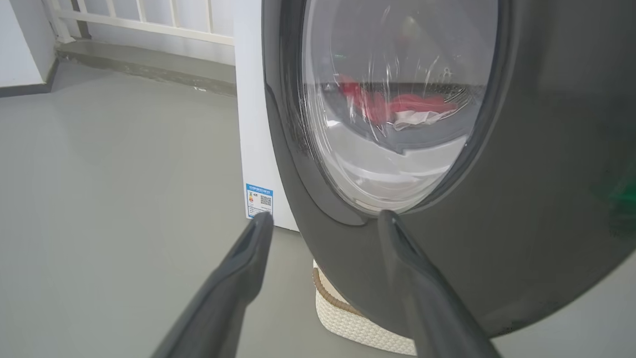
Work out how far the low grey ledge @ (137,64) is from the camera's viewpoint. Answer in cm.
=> 116.6
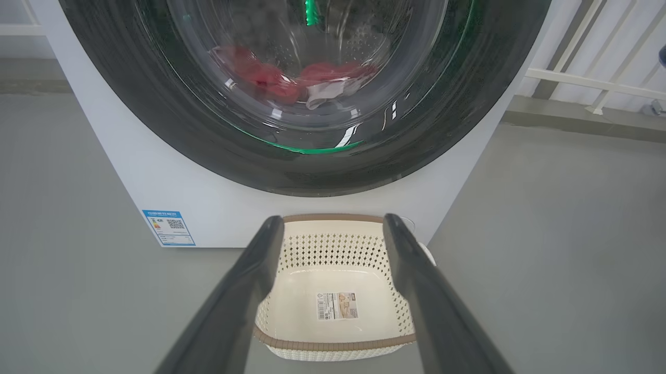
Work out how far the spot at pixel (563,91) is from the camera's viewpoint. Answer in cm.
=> 130.0
